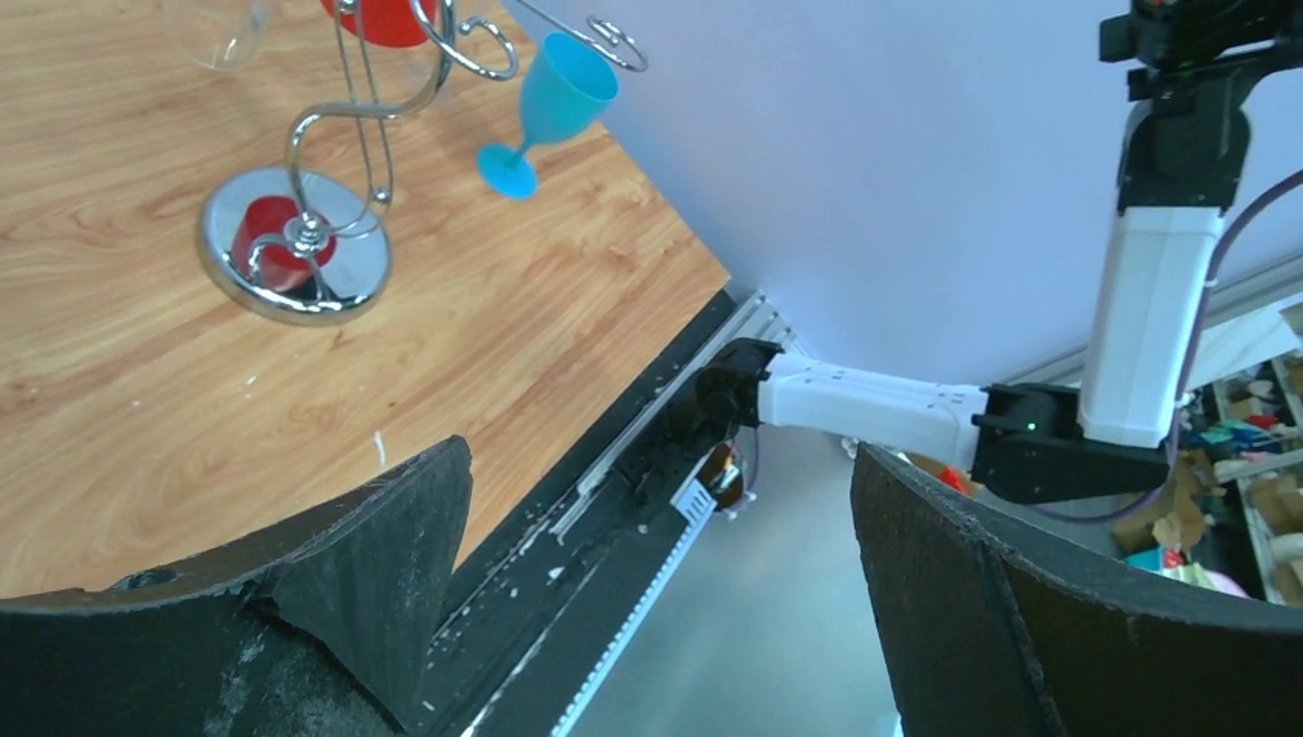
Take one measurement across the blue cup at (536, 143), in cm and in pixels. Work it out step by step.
Real size ≈ 18.1 cm
Endpoints: (507, 195), (590, 50)
Apparent size = √((590 − 507)² + (195 − 50)²) = 167 px
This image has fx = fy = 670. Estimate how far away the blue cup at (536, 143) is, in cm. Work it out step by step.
Depth = focal length × real size ÷ apparent size = 670 × 18.1 ÷ 167 = 72.6 cm
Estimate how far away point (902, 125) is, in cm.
76.7
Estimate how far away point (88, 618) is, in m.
0.05
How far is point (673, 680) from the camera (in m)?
0.61
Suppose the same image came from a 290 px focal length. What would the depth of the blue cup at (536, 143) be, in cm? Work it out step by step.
Depth = focal length × real size ÷ apparent size = 290 × 18.1 ÷ 167 = 31.4 cm
